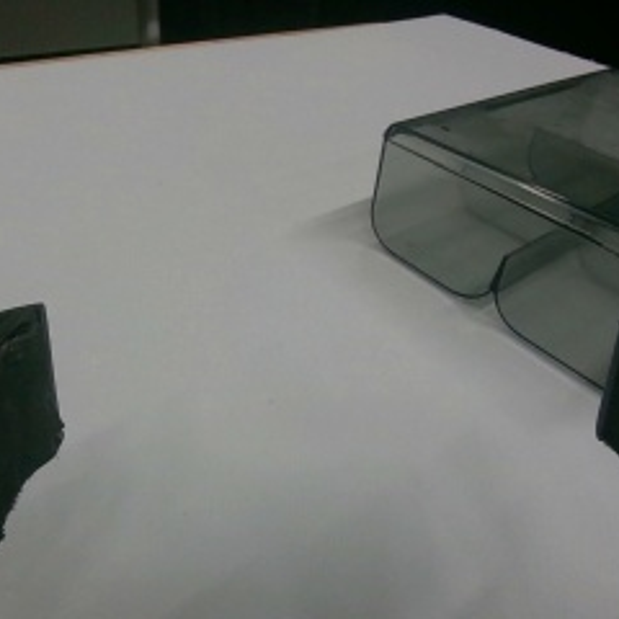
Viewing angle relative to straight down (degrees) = 51 deg
